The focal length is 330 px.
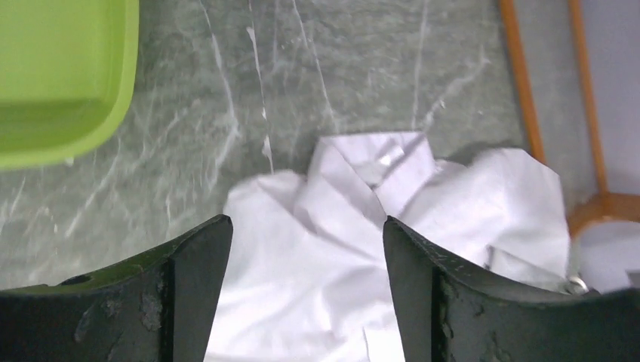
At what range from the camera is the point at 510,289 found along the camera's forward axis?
69 millimetres

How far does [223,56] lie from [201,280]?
0.893 ft

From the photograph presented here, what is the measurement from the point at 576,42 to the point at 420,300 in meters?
0.677

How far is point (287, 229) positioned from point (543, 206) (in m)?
0.428

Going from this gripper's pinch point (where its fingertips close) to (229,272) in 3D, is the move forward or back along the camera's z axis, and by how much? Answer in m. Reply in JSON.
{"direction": "forward", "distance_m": 0.163}

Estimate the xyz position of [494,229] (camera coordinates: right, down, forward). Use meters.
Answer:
(0.237, 0.063, 0.437)

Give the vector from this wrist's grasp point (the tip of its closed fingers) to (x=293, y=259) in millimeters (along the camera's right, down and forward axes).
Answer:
(-18, 55, 160)

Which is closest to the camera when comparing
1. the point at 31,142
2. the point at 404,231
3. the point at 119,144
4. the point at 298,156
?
the point at 404,231

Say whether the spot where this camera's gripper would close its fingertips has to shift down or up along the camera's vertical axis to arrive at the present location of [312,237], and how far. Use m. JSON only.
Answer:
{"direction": "down", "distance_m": 0.032}

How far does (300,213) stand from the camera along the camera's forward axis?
11.90 inches

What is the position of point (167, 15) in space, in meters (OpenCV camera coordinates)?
(-0.141, -0.157, 0.301)

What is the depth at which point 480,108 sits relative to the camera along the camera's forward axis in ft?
1.601

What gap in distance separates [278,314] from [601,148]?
0.660 m

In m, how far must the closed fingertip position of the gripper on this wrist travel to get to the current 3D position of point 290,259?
0.171

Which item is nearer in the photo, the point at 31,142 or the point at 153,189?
the point at 31,142

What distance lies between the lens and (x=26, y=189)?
0.266m

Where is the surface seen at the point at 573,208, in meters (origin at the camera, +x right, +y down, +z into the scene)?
(0.479, 0.048, 0.605)

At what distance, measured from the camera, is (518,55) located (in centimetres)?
48.3

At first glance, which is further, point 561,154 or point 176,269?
point 561,154

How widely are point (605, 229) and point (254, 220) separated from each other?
726mm

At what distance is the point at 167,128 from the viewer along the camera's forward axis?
309 millimetres

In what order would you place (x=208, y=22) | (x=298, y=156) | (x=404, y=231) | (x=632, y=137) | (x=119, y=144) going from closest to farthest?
(x=404, y=231)
(x=119, y=144)
(x=208, y=22)
(x=298, y=156)
(x=632, y=137)

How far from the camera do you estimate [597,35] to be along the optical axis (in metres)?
0.538

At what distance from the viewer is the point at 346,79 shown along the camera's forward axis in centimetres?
38.7

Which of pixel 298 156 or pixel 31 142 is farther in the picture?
pixel 298 156

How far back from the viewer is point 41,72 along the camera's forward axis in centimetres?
26.2

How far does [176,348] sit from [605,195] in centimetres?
78.7
